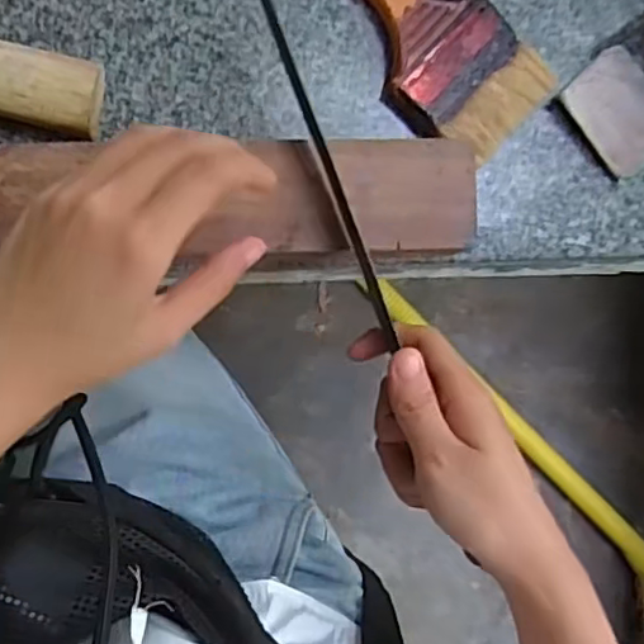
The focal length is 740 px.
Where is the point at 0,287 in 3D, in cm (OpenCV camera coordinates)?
(-12.4, -1.3, 27.2)

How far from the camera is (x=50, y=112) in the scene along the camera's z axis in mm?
365

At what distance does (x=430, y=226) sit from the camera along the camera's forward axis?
39.2cm

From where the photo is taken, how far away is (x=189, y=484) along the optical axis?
425 millimetres

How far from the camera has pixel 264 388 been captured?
101.8 centimetres

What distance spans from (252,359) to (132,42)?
0.643 metres

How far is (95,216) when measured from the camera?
0.259 m

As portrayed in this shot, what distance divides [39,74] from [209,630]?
283 millimetres

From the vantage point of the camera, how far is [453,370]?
1.178 feet

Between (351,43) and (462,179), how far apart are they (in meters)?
0.100

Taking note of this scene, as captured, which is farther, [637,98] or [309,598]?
[637,98]

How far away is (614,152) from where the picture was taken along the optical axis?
448 mm

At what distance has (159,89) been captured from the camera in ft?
1.321

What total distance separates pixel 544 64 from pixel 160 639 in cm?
35.8

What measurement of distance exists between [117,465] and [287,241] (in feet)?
0.535

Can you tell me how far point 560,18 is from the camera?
17.83 inches

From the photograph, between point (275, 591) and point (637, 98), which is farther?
point (637, 98)

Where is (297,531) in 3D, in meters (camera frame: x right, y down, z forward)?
(-0.016, 0.121, 0.415)

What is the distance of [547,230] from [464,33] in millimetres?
114

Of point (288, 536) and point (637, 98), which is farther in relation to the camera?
point (637, 98)

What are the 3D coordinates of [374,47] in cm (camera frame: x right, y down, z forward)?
(2.4, -14.5, 42.9)
